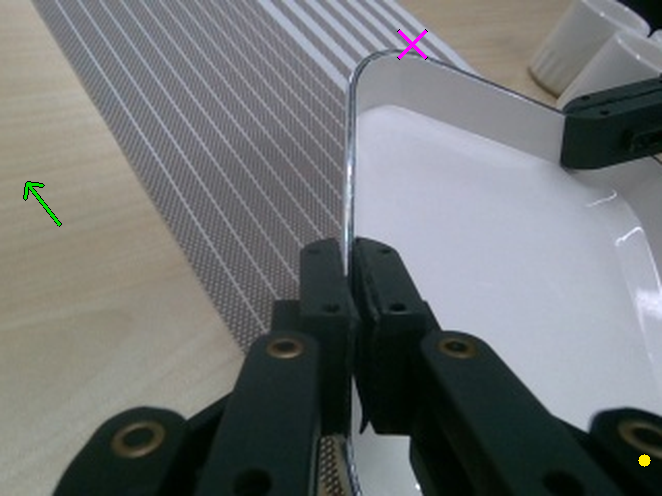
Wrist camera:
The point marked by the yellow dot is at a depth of 5.2 centimetres.
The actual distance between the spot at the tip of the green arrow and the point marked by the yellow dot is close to 21.1 centimetres.
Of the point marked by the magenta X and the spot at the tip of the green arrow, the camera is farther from the point marked by the magenta X.
